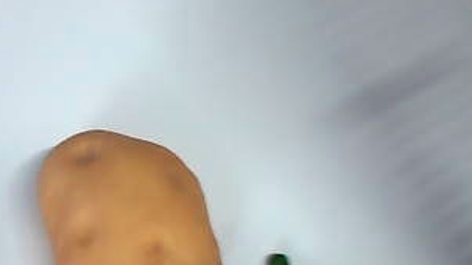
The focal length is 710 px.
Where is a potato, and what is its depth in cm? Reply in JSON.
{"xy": [131, 237], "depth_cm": 26.1}
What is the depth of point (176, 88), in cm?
36.6
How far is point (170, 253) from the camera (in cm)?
26.4
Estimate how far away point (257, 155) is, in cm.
36.2
